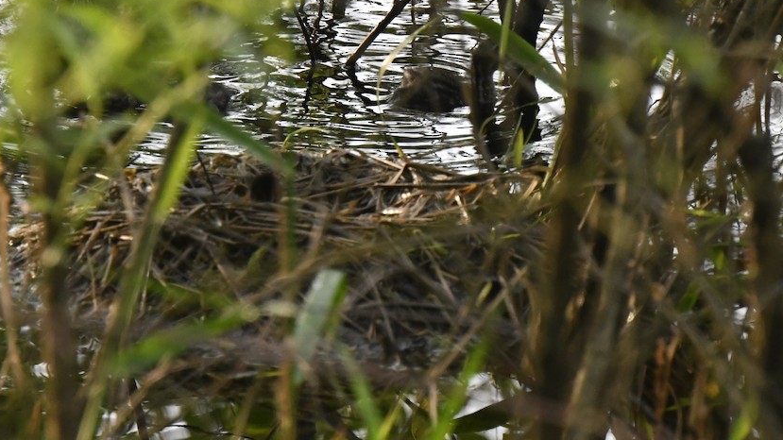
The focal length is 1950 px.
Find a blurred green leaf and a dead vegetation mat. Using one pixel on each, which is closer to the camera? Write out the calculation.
Blurred green leaf: at (517, 49), depth ~ 210.1 cm
Dead vegetation mat: at (299, 237), depth ~ 247.1 cm
Comparison: 210.1 < 247.1
Closer: blurred green leaf
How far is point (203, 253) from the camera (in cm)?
240.8
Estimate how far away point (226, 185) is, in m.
2.590
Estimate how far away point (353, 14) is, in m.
3.519
